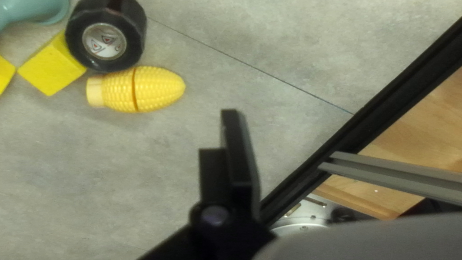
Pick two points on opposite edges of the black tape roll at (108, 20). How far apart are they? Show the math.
Actual span ~ 5.4 cm
Opposite edges: (69, 18), (144, 43)
Apparent span = sqrt((144 - 69)**2 + (43 - 18)**2) = 79 px
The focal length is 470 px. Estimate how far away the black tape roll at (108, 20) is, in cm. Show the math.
Depth = focal length * actual span / apparent span = 470 * 5.4 / 79 = 32.1 cm
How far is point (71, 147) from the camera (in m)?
0.457
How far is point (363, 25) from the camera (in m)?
0.354
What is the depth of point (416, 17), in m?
0.348
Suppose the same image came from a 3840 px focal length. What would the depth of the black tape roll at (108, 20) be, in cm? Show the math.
Depth = focal length * actual span / apparent span = 3840 * 5.4 / 79 = 262.5 cm
